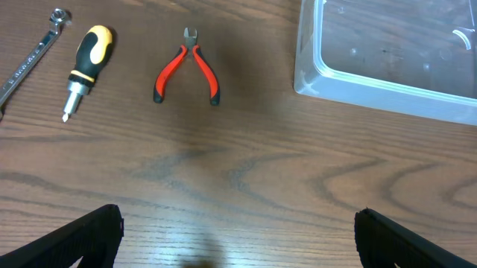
**If a scanner swept across the photo starting from its left edge, which would it reach first, the pliers near (x=191, y=45) or the wrench near (x=60, y=18)? Answer in JSON.**
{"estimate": "the wrench"}

**Suppose a toss meant for the yellow-handled screwdriver near (x=95, y=48) hit the pliers near (x=191, y=45) instead. Did it go wide to the right or left of the target, as seen by the camera? Answer in JSON.**
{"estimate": "right"}

**Starting from the middle of the photo, should the arm slide left or right to touch the wrench near (x=60, y=18)? Answer in JSON.**
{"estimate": "left"}

